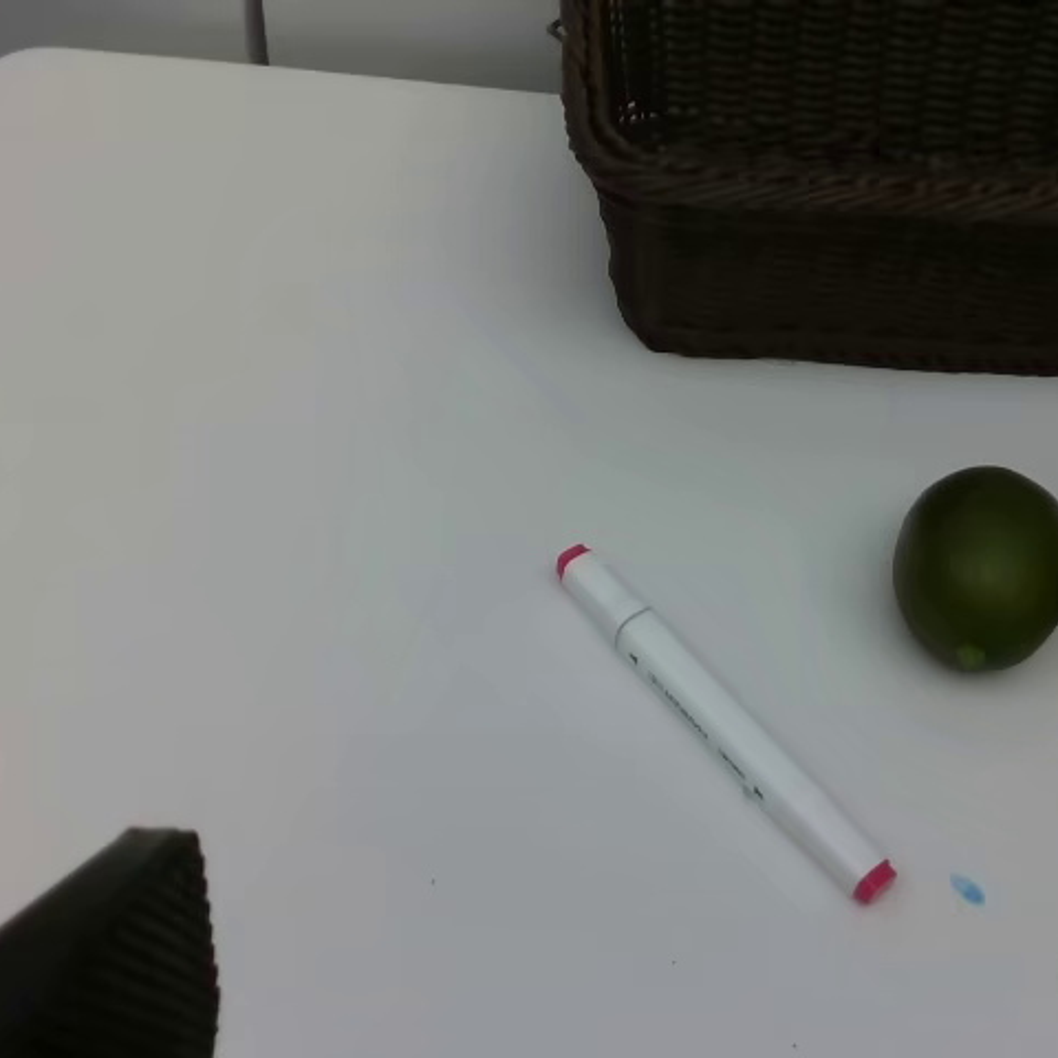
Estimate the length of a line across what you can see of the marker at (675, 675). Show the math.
Actual size ≈ 15.9 cm
Endpoints: (560, 554), (881, 894)
Size in the image = √((881 − 560)² + (894 − 554)²) = 468 px
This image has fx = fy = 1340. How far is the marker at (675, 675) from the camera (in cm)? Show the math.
Depth = focal length × actual size ÷ size in the image = 1340 × 15.9 ÷ 468 = 45.5 cm
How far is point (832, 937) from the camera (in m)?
0.41
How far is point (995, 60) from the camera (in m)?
0.64
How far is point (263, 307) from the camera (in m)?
0.56
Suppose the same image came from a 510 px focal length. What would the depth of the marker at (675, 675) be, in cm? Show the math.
Depth = focal length × actual size ÷ size in the image = 510 × 15.9 ÷ 468 = 17.3 cm
